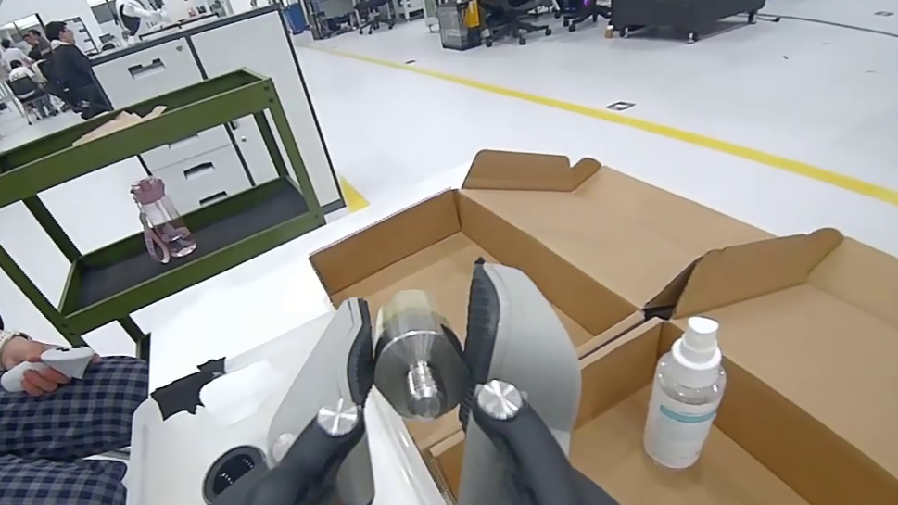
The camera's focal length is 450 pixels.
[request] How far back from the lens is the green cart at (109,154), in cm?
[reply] Around 84.3 cm.
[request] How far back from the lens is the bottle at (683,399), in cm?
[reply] Around 26.3 cm.
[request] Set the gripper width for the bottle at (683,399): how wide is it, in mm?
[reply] That'd be about 40 mm.
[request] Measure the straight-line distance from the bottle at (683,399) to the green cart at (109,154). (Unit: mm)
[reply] Around 1021 mm, point to point.
